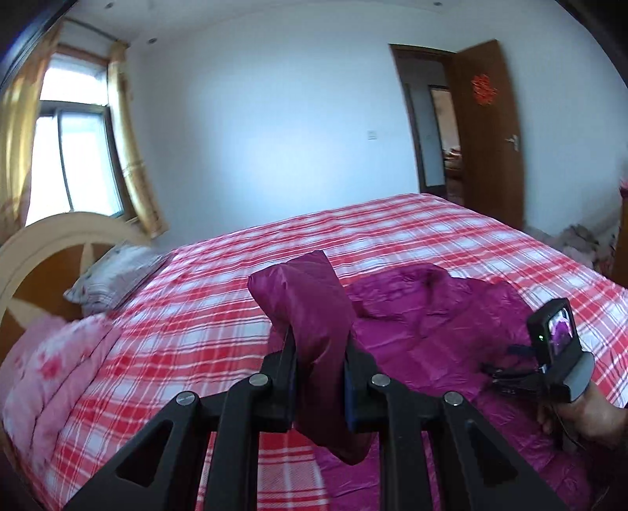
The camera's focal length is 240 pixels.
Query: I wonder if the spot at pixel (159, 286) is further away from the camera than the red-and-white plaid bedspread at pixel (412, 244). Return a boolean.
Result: True
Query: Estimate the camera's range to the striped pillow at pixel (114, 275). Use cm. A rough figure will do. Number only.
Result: 77
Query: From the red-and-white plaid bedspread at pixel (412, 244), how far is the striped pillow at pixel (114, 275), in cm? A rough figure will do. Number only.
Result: 117
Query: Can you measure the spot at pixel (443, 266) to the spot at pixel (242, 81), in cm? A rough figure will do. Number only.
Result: 221
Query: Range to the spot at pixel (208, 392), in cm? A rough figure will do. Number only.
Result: 35
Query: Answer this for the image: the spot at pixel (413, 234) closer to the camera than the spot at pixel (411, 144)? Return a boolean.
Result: True
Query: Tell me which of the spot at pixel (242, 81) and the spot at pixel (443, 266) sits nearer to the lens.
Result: spot at pixel (443, 266)
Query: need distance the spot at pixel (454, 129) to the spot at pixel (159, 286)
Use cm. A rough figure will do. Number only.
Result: 479
